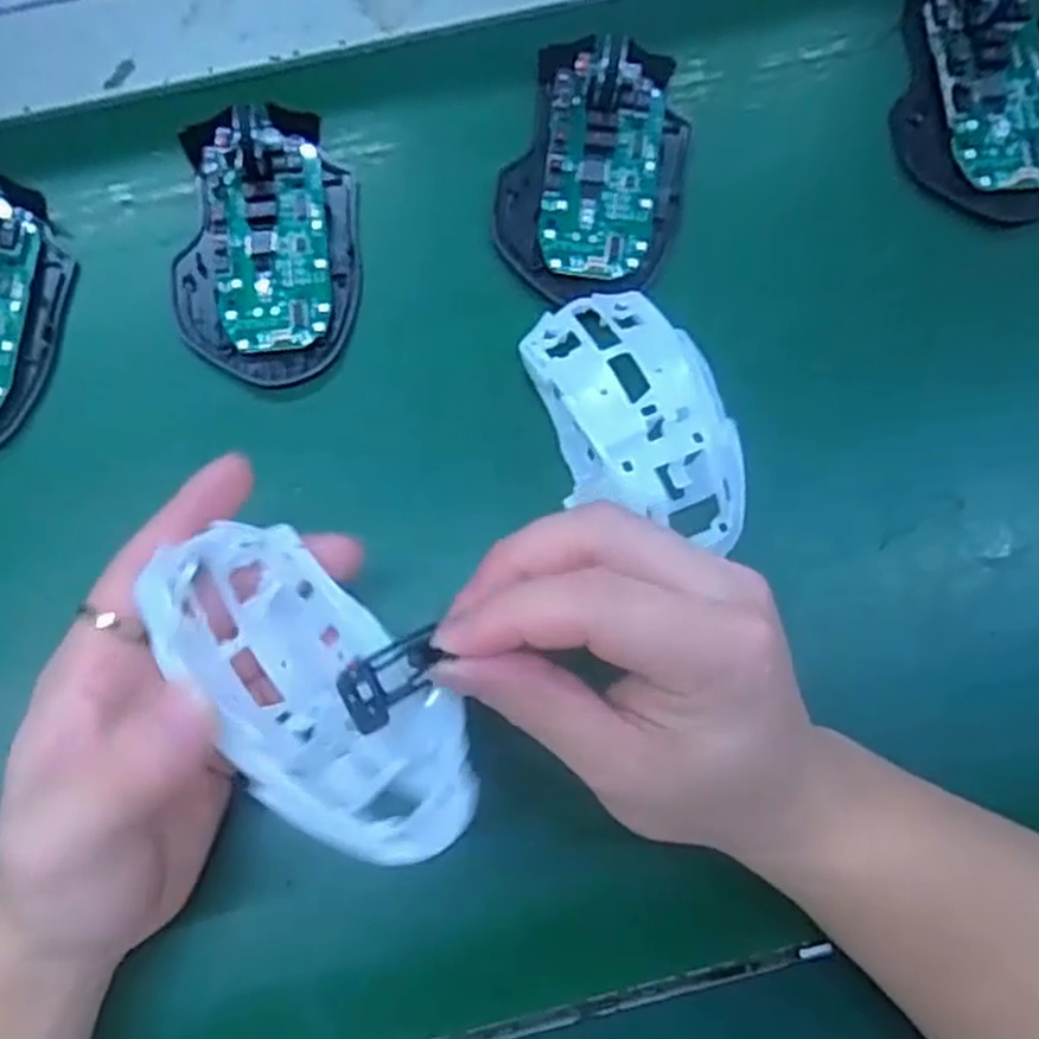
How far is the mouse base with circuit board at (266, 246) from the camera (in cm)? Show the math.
Endpoints: (266, 103), (266, 390)
True span: about 11.7 cm
Span in the image = 390 - 103 = 287 px
Focal length: about 890 px
Depth = focal length * true span / span in the image = 890 * 11.7 / 287 = 36.3 cm
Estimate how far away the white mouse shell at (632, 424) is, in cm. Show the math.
Endpoints: (638, 291), (716, 554)
True span: about 10.5 cm
Span in the image = sqrt((716 - 638)^2 + (554 - 291)^2) = 274 px
Depth = focal length * true span / span in the image = 890 * 10.5 / 274 = 34.1 cm
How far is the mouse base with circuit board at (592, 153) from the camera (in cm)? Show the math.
Endpoints: (592, 35), (592, 293)
True span: about 10.5 cm
Span in the image = 293 - 35 = 258 px
Depth = focal length * true span / span in the image = 890 * 10.5 / 258 = 36.2 cm
